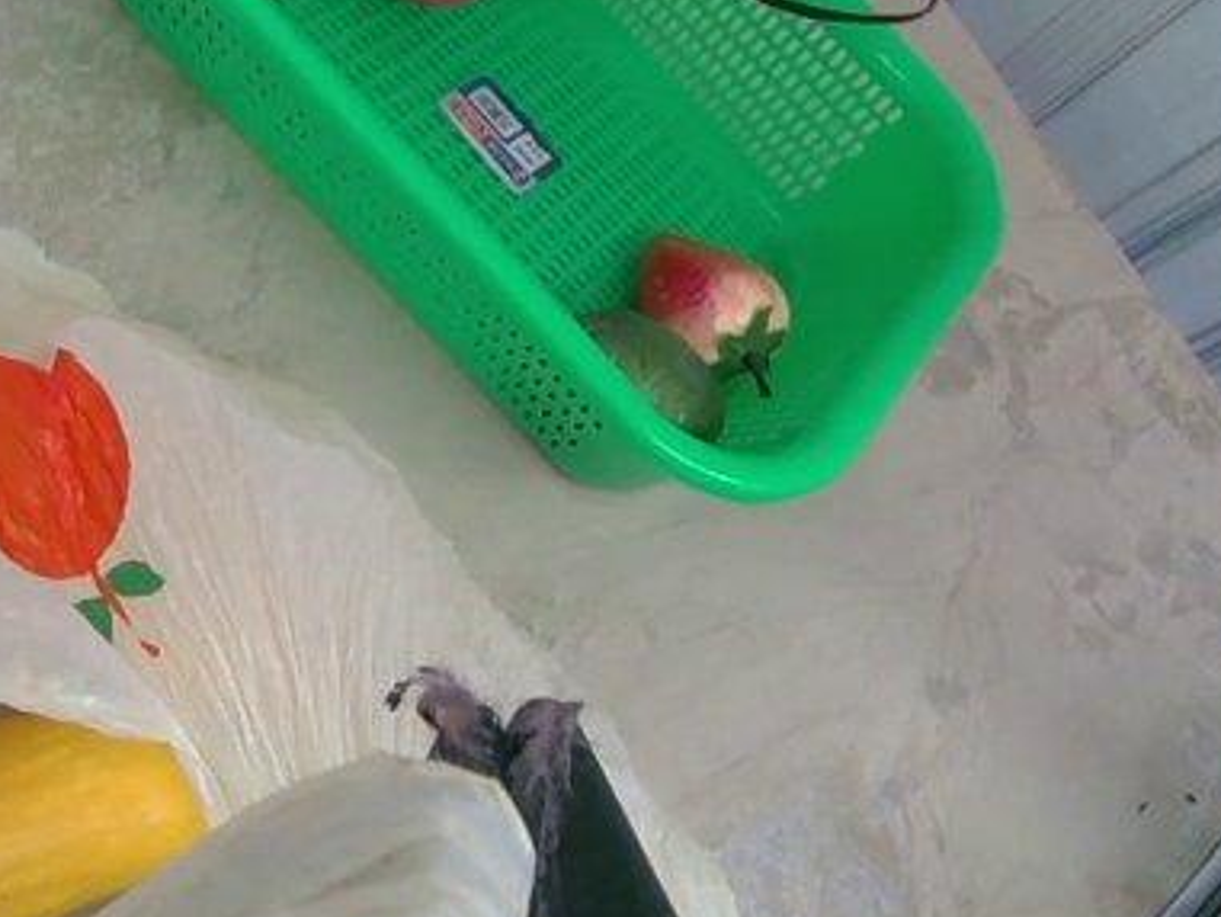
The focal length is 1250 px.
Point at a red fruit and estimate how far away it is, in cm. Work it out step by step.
Position in the image: (716, 299)
Opposite edges: (642, 266), (783, 342)
Span in the image = √((783 − 642)² + (342 − 266)²) = 160 px
True span ≈ 6.6 cm
Depth = focal length × true span / span in the image = 1250 × 6.6 / 160 = 51.6 cm
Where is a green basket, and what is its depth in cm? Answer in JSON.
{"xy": [697, 113], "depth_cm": 60.6}
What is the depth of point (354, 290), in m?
0.491
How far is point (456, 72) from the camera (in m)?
0.561
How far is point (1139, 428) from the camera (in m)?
0.665
